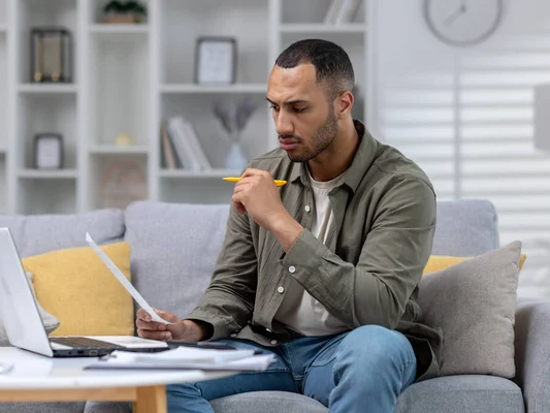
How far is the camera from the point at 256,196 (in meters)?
3.42

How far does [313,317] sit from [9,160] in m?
4.15

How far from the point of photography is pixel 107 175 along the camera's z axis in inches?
317

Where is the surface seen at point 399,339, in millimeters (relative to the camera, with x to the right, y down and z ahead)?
(239, 253, 3209)

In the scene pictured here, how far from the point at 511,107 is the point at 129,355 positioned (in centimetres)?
509

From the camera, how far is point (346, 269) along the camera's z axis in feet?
10.9

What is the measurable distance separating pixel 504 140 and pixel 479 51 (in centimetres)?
42

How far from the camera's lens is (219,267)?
4.05m

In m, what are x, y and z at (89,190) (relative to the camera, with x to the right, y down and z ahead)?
(-0.85, -0.07, 7.68)

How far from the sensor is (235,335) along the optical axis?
3922mm

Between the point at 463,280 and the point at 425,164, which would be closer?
the point at 463,280

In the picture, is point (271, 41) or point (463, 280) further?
point (271, 41)

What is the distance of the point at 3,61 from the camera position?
26.7 feet

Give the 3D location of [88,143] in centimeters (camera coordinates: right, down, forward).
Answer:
(-85, -29, 764)

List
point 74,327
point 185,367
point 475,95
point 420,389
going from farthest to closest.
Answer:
point 475,95 → point 74,327 → point 420,389 → point 185,367

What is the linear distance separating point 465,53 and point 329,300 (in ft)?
14.3

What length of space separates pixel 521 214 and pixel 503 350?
11.7 feet

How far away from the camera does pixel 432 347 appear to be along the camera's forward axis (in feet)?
12.6

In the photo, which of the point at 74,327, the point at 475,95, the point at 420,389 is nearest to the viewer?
the point at 420,389

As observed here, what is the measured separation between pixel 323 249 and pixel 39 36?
15.7ft

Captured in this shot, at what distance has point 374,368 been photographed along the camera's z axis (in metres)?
3.02

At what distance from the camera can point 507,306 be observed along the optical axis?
406cm

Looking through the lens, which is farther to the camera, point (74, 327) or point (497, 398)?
point (74, 327)
